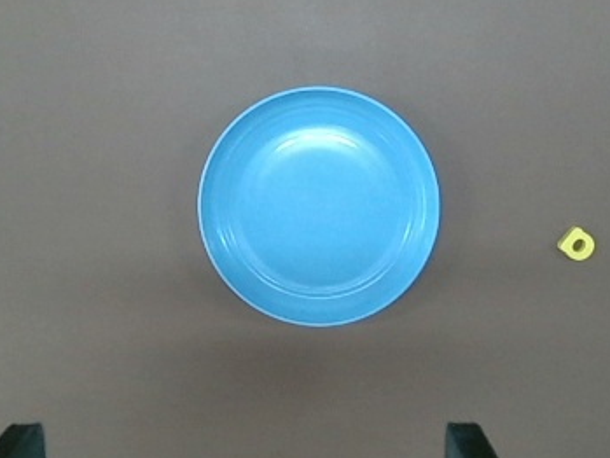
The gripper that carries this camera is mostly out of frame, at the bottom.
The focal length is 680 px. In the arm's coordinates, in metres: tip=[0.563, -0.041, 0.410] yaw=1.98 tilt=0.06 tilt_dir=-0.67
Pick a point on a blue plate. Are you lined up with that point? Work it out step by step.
Blue plate: at (317, 184)
Going straight down, the gripper lands at: (304, 199)
Offset right in the picture: about 0.011 m
Offset up in the picture: about 0.013 m
Picture right, in the arm's axes = (cos(yaw), sin(yaw)) = (cos(1.98), sin(1.98)) = (-0.398, 0.917)
Picture up, in the arm's axes = (-sin(yaw), cos(yaw)) = (-0.917, -0.398)
Move = offset right * picture right + offset up * picture up = 0.011 * (-0.398, 0.917) + 0.013 * (-0.917, -0.398) = (-0.016, 0.005) m
Target = tip + move = (0.563, -0.041) + (-0.016, 0.005) = (0.547, -0.036) m
Distance to move = sqrt((-0.016)^2 + 0.005^2) = 0.017 m
Lined up (within 0.02 m)? 0.017 < 0.02, so yes
